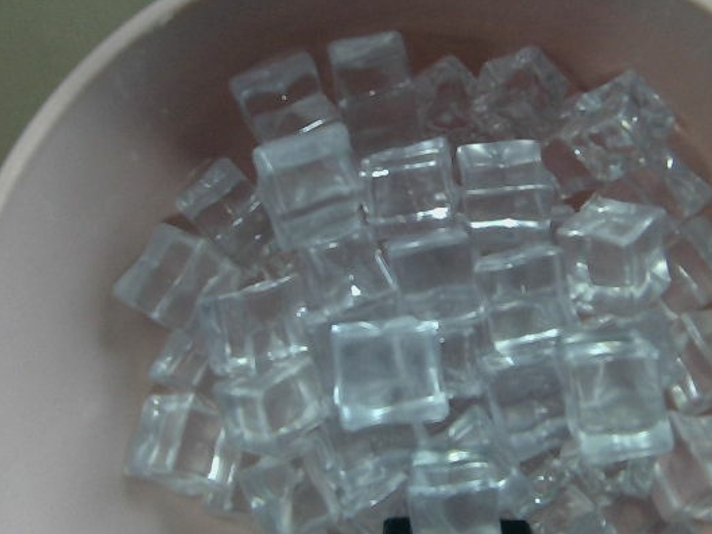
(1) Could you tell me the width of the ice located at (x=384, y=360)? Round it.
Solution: Width-wise, the ice located at (x=384, y=360) comes in at 1 inch.
